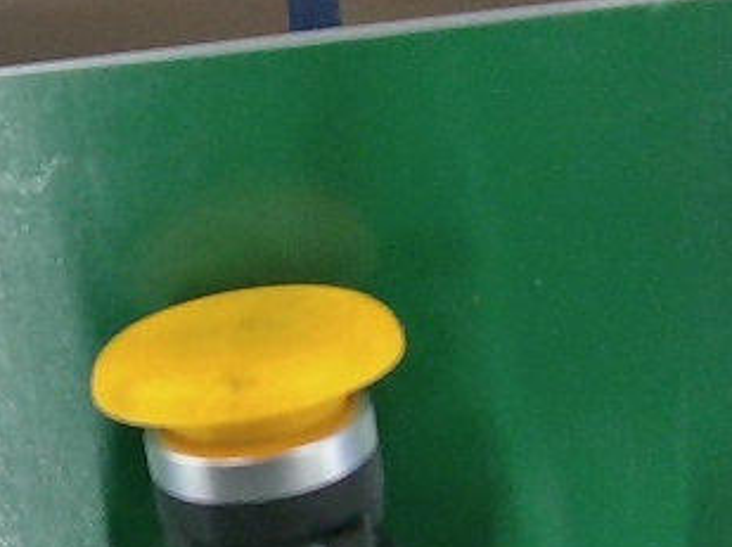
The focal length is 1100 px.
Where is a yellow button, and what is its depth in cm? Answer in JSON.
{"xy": [247, 370], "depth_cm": 14.4}
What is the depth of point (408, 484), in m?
0.164
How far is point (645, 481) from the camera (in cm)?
16.2
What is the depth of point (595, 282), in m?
0.157
